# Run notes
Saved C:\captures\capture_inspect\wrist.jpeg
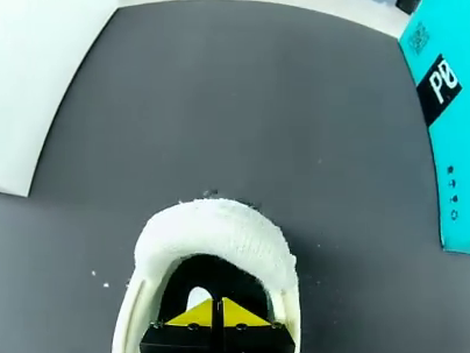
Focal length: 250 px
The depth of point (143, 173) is 18.8 cm.
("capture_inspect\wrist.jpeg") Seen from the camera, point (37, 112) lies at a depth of 18.2 cm.
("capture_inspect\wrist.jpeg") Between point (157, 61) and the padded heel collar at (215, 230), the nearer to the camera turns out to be the padded heel collar at (215, 230).
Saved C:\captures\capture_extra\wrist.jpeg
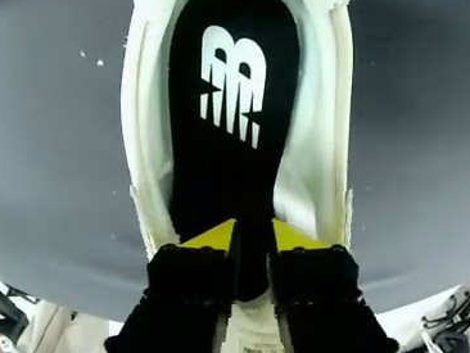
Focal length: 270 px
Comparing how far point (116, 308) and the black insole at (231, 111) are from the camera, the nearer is the black insole at (231, 111).
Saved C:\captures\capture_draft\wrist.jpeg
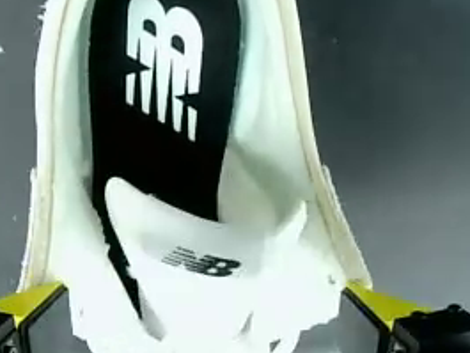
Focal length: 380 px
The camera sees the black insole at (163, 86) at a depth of 14.2 cm.
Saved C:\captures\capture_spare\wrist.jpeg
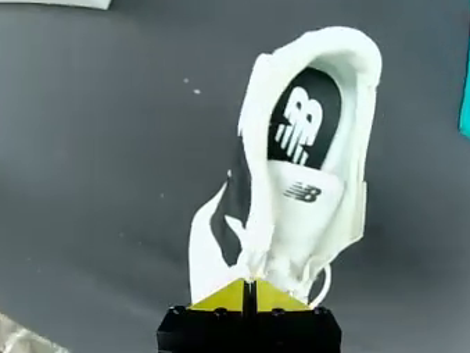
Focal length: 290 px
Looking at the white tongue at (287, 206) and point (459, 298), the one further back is point (459, 298).
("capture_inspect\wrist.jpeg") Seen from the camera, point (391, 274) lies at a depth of 16.0 cm.
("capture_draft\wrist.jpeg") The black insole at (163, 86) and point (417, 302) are 28.3 cm apart.
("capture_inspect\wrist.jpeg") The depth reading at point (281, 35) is 24.7 cm.
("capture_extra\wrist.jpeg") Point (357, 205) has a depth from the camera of 20.9 cm.
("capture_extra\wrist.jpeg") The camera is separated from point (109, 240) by 23.1 cm.
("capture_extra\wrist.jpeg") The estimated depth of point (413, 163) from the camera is 19.0 cm.
